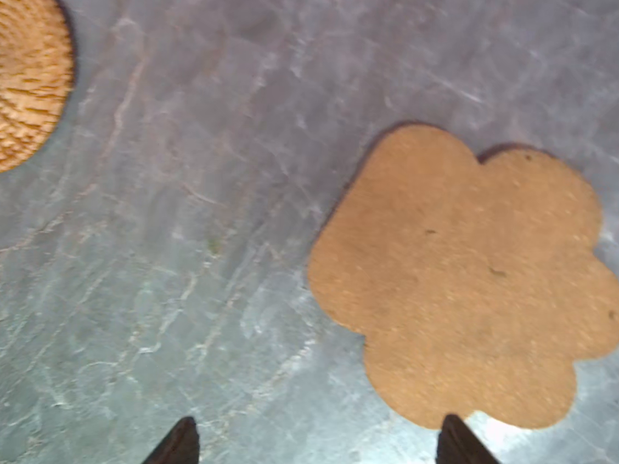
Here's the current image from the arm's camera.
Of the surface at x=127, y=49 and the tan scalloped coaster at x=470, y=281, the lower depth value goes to the tan scalloped coaster at x=470, y=281.
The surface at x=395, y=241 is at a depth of 16 cm.
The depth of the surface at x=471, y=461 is 8 cm.
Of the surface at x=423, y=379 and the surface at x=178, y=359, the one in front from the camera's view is the surface at x=423, y=379.
